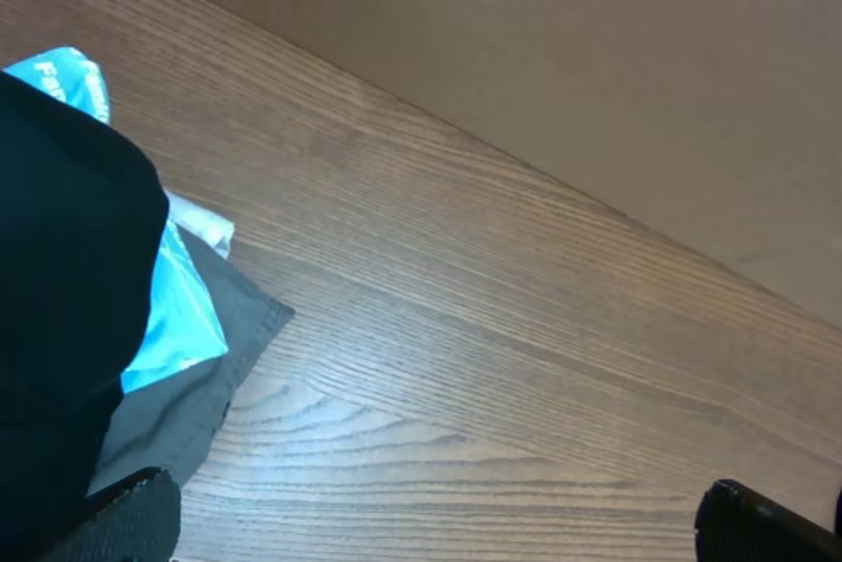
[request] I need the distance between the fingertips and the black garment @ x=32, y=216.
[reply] roughly 9 inches
